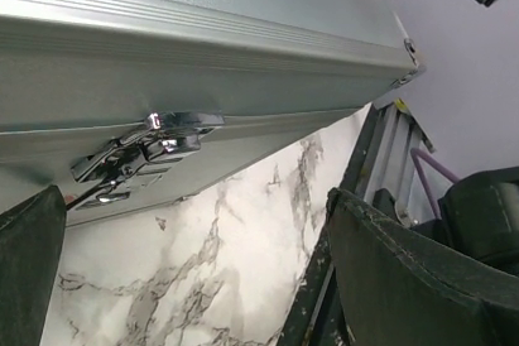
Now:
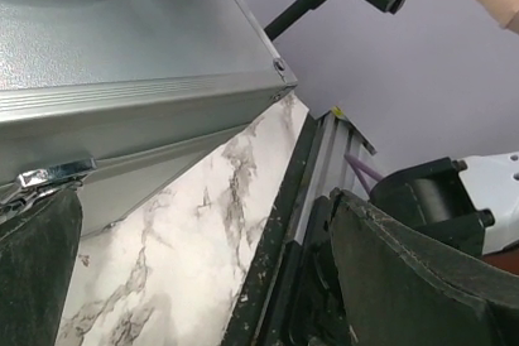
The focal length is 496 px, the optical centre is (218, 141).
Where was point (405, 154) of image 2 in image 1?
[466, 157]
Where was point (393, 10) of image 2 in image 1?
[488, 3]
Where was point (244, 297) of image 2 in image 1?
[304, 281]
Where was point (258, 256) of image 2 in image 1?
[319, 242]
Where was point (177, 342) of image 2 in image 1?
[243, 319]
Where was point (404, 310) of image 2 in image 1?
on the gripper
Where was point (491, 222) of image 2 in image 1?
out of view
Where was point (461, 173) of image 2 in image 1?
out of view
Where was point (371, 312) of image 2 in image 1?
on the gripper
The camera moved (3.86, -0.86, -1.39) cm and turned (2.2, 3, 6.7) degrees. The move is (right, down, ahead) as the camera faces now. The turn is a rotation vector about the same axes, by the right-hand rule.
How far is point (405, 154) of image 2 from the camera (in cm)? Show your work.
Match in image 1: (466, 157)
Lens distortion: small
With the camera's turn undone = (466, 157) rotated by (-2.2, -3, -6.7) degrees = (436, 149)
Parallax in x = 436 − 405 = 31 px
Pixels from centre = 436 − 218 = 218 px
Depth = (focal length × move right − pixels from centre × move ahead) ÷ parallax = (496 × 3.86 − 218 × (-1.39)) ÷ 31 = (1914.56 − (-303.02)) ÷ 31 = 2217.58 ÷ 31 = 71.5 cm
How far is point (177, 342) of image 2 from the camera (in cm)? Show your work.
Match in image 1: (243, 319)
Lens distortion: small
With the camera's turn undone = (243, 319) rotated by (-2.2, -3, -6.7) degrees = (239, 338)
Parallax in x = 239 − 177 = 62 px
Pixels from centre = 239 − 218 = 21 px
Depth = (focal length × move right − pixels from centre × move ahead) ÷ parallax = (496 × 3.86 − 21 × (-1.39)) ÷ 62 = (1914.56 − (-29.19)) ÷ 62 = 1943.75 ÷ 62 = 31.4 cm
